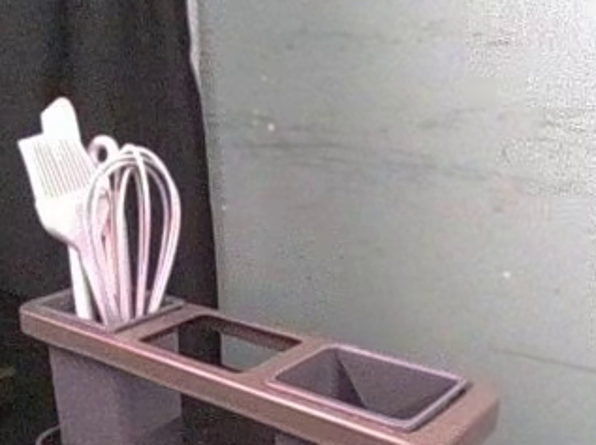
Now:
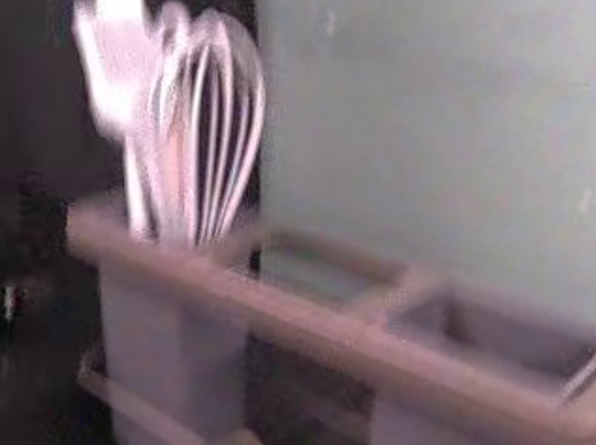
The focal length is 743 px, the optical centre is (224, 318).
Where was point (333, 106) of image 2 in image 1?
[278, 202]
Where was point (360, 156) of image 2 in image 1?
[305, 246]
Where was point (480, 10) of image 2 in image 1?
[397, 113]
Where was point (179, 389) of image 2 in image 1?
out of view
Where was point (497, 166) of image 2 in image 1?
[426, 248]
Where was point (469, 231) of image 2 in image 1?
[408, 309]
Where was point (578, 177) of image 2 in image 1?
[497, 254]
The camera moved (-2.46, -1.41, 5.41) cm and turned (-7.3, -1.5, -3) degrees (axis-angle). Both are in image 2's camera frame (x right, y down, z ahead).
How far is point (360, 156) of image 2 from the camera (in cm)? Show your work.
Same point in image 1: (305, 246)
Lens distortion: small
Corrected for the turn = (305, 246) rotated by (7.3, 1.5, 3) degrees = (333, 153)
Shift in x = 333 − 360 = -27 px
Pixels from centre = 333 − 224 = 109 px
Depth = (focal length × move right − pixels from centre × move ahead) / shift = (743 × (-2.46) − 109 × 5.41) / (-27) = (-1827.78 − 589.69) / (-27) = -2417.47 / (-27) = 89.5 cm
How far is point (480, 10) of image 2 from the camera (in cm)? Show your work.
Same point in image 1: (397, 113)
Lens distortion: small
Corrected for the turn = (397, 113) rotated by (7.3, 1.5, 3) degrees = (439, 16)
Shift in x = 439 − 480 = -41 px
Pixels from centre = 439 − 224 = 215 px
Depth = (focal length × move right − pixels from centre × move ahead) / shift = (743 × (-2.46) − 215 × 5.41) / (-41) = (-1827.78 − 1163.15) / (-41) = -2990.93 / (-41) = 72.9 cm
